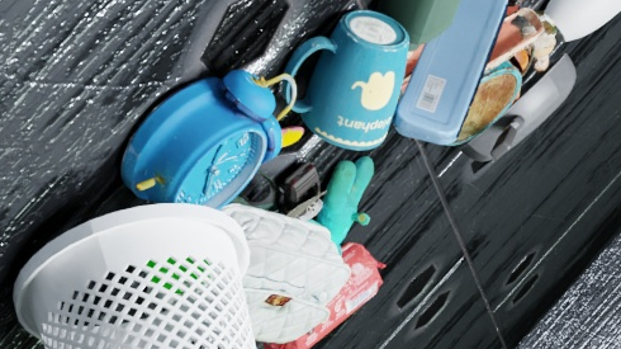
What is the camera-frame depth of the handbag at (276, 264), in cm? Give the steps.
Opposite edges: (241, 204), (280, 343)
Physical size across the view ~ 14.2 cm
Size in pixels = sqrt((280 - 241)**2 + (343 - 204)**2) = 144 px
Focal length ~ 1160 px
Depth = focal length * physical size / size in pixels = 1160 * 14.2 / 144 = 114.4 cm
